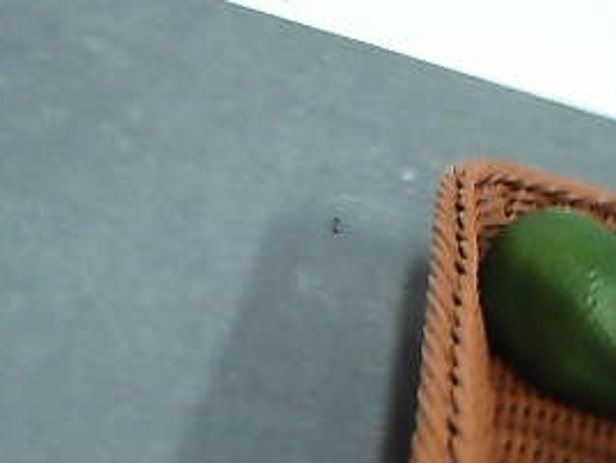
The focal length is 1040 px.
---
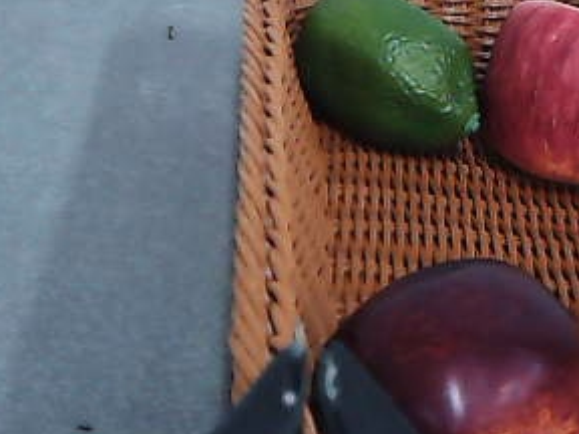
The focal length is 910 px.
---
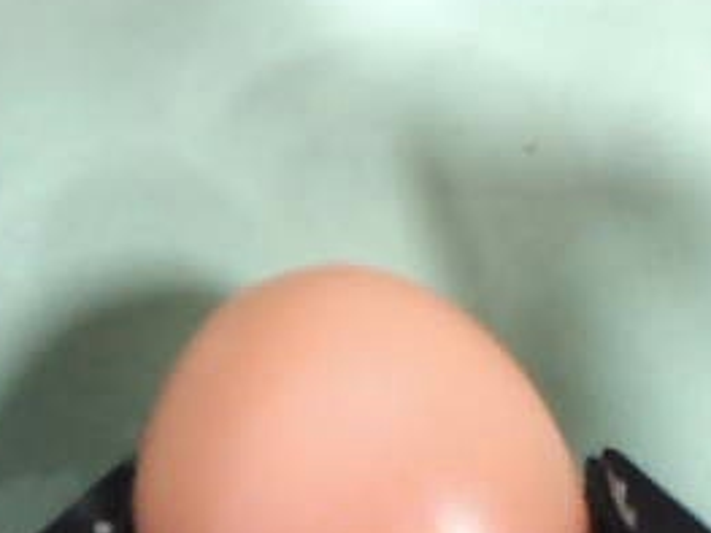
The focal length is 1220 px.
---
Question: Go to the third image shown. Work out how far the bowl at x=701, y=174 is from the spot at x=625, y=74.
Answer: roughly 1.5 centimeters

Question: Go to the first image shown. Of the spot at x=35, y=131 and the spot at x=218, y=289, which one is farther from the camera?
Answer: the spot at x=35, y=131

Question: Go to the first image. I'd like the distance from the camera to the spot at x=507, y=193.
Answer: It's roughly 40.6 centimeters from the lens.

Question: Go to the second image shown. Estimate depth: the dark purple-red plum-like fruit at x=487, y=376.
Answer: Close to 20.0 centimeters.

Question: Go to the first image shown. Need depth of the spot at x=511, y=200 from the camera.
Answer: Somewhere near 40.6 centimeters.

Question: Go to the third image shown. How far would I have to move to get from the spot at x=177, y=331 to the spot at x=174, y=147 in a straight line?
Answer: Roughly 2.3 centimeters in a straight line.

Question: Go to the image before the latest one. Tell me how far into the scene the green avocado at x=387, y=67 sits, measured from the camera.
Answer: I'd estimate 34.6 centimeters.

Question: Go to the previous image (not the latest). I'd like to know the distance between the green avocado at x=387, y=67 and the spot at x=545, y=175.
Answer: 7.5 centimeters or so.

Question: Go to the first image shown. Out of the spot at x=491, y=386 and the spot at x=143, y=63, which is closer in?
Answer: The closer one is the spot at x=491, y=386.

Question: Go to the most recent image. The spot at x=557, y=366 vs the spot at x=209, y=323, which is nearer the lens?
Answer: Pretty sure it's the spot at x=209, y=323.

